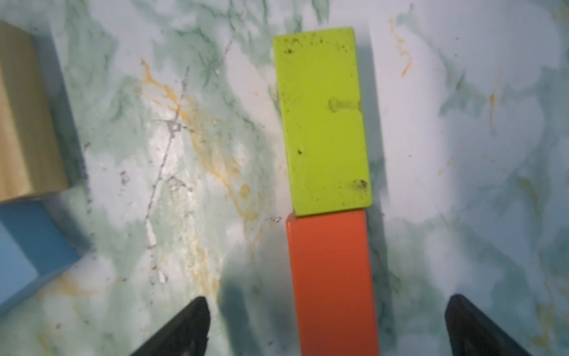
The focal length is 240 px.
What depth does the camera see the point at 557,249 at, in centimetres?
9.1 cm

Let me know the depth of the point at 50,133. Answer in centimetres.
11.0 cm

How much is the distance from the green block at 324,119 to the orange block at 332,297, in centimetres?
6.0 cm

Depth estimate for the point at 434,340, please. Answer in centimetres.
10.0 cm

